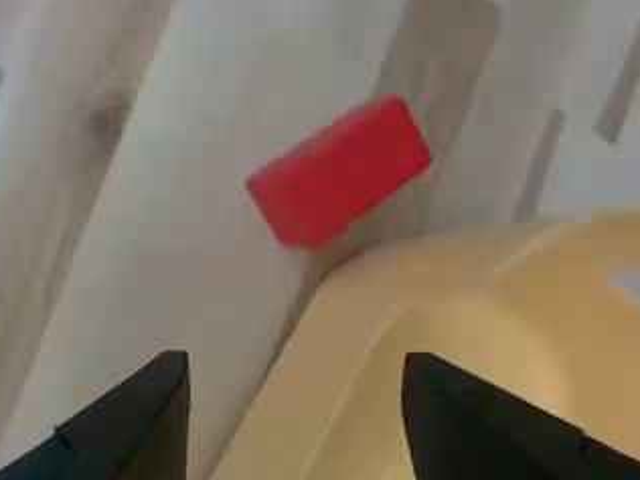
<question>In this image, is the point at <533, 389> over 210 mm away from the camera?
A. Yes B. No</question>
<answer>A.</answer>
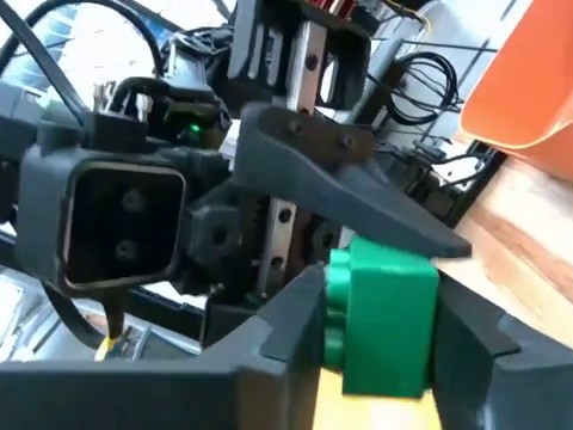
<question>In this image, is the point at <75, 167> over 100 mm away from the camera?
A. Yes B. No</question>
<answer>A.</answer>
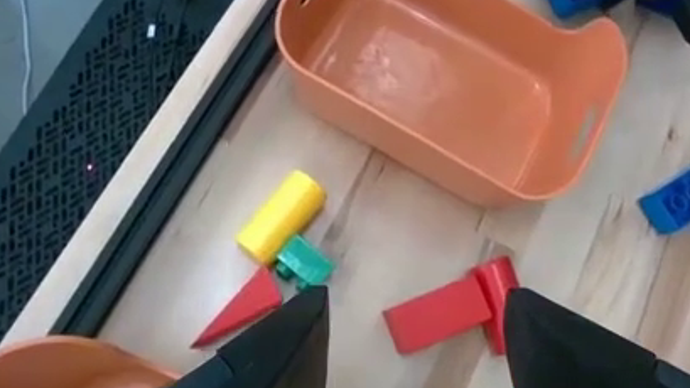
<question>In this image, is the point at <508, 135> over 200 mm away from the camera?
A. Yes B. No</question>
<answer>A.</answer>
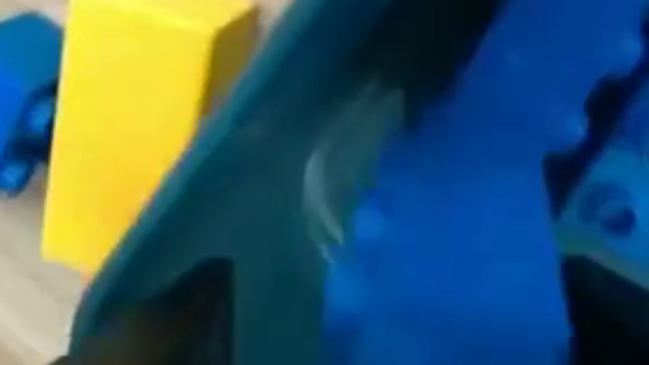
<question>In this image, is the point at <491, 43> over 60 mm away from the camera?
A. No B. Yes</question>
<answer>B.</answer>
